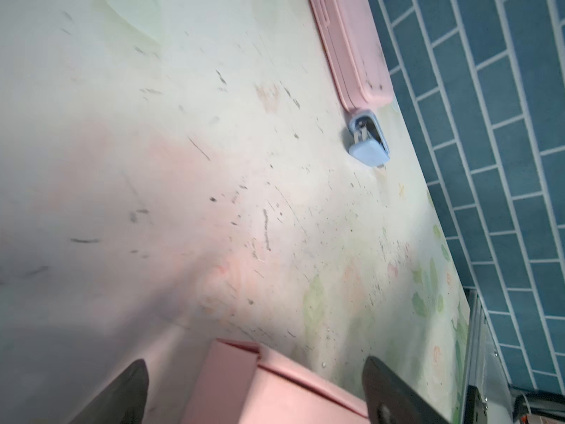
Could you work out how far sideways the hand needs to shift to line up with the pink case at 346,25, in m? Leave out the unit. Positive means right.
0.100
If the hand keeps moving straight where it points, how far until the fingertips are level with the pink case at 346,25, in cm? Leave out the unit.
24.8
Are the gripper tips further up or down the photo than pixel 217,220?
down
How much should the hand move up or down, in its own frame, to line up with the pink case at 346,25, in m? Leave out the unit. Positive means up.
0.155
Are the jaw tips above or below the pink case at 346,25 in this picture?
below
